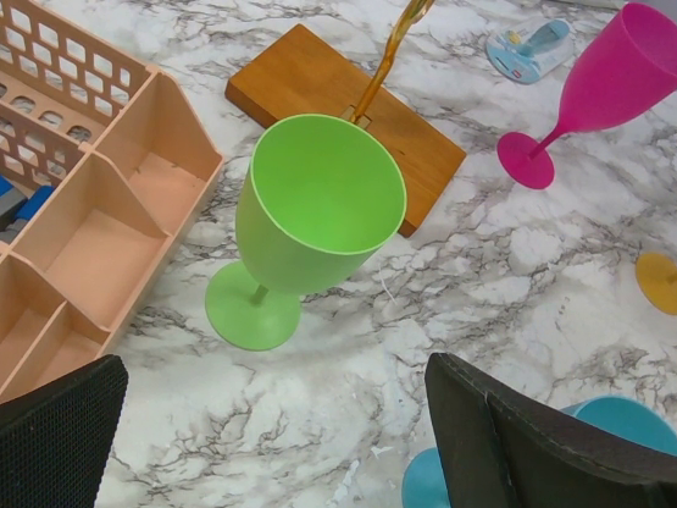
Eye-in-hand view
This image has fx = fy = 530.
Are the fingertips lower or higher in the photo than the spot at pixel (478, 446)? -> The fingertips are higher in the photo.
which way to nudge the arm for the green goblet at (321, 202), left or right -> The green goblet at (321, 202)? right.
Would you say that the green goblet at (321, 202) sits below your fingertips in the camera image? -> No.
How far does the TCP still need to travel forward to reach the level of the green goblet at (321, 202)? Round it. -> Roughly 17 centimeters ahead of the tips.
